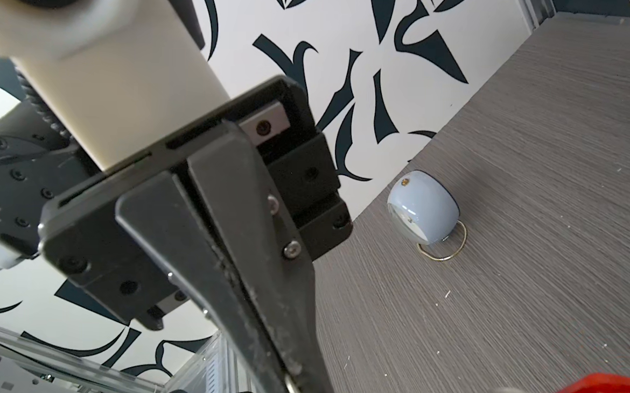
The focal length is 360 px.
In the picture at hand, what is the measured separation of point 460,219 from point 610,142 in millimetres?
178

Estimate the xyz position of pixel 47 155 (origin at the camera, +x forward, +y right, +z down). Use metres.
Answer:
(0.200, -0.139, -0.019)

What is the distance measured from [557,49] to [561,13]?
10.5 centimetres

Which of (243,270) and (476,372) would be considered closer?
(243,270)

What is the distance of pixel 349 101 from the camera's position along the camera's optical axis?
633 mm

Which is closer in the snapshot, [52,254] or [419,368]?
[52,254]

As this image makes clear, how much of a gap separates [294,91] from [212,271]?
7.0 cm

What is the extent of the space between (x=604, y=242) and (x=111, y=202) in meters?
0.41

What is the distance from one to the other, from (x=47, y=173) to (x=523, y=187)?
459 mm

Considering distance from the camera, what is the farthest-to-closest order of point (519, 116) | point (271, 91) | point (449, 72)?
point (449, 72) → point (519, 116) → point (271, 91)

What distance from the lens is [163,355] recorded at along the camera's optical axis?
76.5cm

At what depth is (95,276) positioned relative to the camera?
0.12 m

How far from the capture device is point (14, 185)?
0.665ft

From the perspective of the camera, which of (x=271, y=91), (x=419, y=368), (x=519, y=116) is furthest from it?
(x=519, y=116)

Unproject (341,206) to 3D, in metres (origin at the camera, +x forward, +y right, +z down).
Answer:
(0.154, 0.011, 0.005)

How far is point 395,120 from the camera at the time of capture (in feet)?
2.19

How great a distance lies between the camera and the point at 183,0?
0.12 meters

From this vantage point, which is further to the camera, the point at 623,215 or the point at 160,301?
the point at 623,215

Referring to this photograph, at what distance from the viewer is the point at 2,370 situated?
330 mm

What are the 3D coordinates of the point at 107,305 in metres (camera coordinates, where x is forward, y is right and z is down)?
(0.130, -0.073, 0.037)

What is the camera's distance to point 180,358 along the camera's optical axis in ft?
2.56

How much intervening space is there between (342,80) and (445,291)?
362mm

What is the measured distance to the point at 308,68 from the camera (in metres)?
0.60
